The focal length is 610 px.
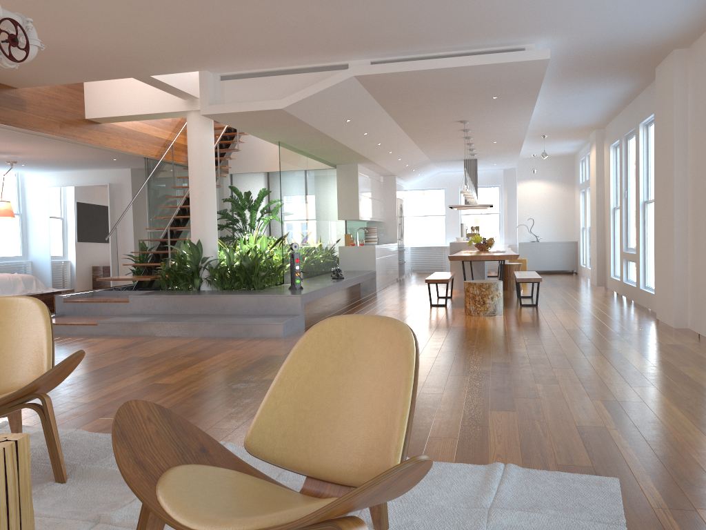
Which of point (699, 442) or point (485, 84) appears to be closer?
point (699, 442)

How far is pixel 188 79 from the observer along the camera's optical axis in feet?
23.5

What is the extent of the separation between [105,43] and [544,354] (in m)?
4.53

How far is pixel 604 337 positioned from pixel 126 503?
458 centimetres

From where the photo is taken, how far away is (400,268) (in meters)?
13.6

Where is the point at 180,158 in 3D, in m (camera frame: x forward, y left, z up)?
(10.18, 2.86, 1.77)

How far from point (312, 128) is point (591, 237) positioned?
20.7 feet

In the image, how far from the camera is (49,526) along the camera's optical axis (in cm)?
212

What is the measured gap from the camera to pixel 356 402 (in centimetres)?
183

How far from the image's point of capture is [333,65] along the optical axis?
6078mm

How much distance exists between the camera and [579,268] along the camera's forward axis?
13.8 metres

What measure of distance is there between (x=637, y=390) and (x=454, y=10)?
3.05 m

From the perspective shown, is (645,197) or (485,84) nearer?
(485,84)

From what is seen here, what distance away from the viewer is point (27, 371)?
9.46ft

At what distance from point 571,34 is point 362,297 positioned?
18.0ft

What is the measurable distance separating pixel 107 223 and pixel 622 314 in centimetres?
889

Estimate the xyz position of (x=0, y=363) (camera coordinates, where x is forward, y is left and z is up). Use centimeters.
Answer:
(291, 168, -47)

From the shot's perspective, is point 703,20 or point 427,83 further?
point 427,83

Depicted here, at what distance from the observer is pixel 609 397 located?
361 cm

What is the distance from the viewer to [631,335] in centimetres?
571

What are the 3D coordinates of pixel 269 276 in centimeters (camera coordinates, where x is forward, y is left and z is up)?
(791, 108, -15)

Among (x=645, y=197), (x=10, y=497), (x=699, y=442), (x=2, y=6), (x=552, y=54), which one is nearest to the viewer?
(x=10, y=497)

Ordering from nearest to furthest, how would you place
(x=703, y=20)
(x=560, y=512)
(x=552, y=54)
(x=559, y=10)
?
(x=560, y=512) → (x=559, y=10) → (x=703, y=20) → (x=552, y=54)
